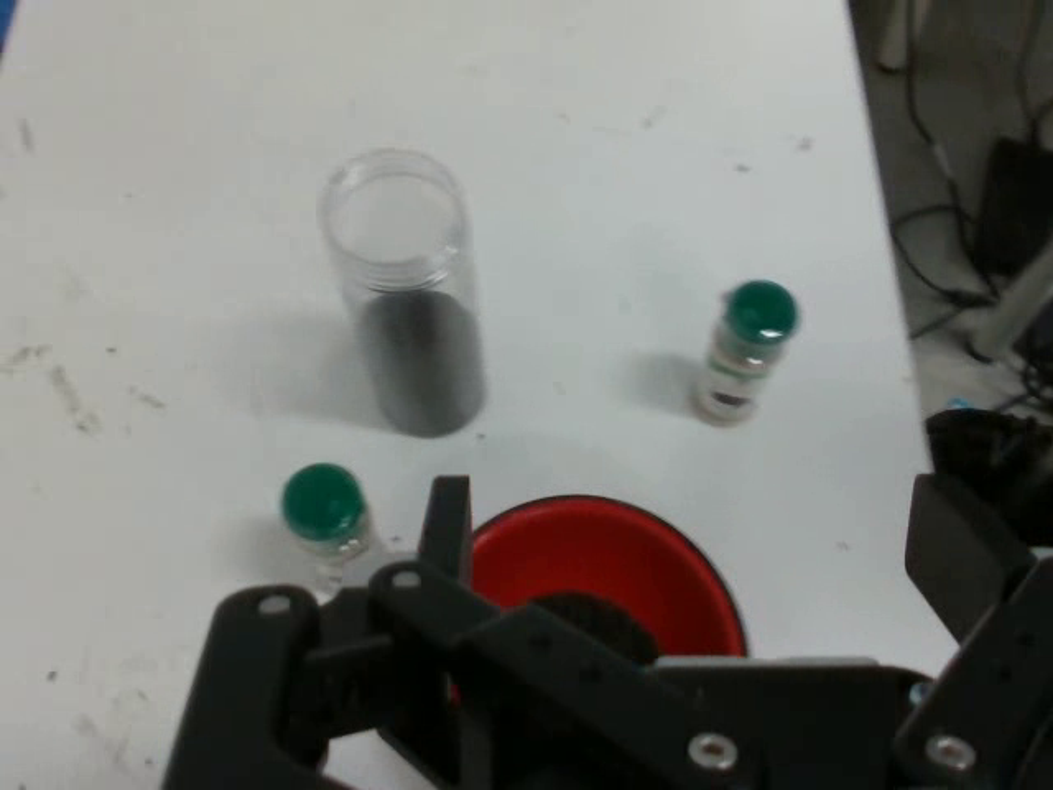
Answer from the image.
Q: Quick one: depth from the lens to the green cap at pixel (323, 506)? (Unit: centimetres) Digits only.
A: 44.5
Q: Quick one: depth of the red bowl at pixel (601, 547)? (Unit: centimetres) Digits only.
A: 50.8
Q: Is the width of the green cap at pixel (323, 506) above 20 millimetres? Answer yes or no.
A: yes
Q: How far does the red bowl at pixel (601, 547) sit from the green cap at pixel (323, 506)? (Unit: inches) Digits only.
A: 5.8
